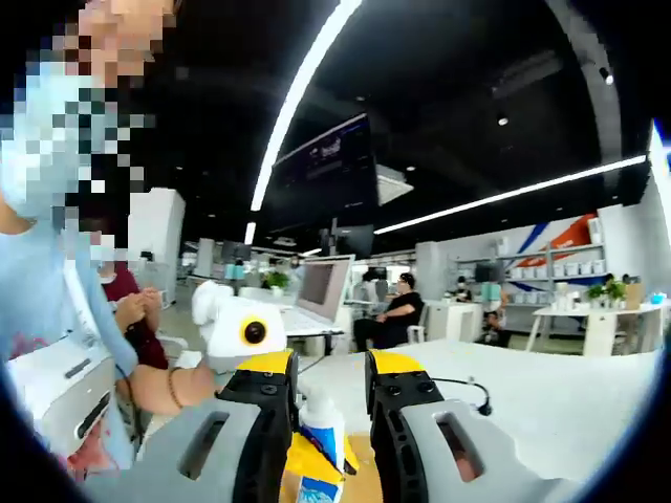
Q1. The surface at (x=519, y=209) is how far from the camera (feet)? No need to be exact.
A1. 11 feet

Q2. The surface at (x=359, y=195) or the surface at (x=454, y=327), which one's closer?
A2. The surface at (x=359, y=195)

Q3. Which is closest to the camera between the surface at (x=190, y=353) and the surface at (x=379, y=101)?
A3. The surface at (x=190, y=353)

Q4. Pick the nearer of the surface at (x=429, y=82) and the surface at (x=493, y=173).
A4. The surface at (x=429, y=82)

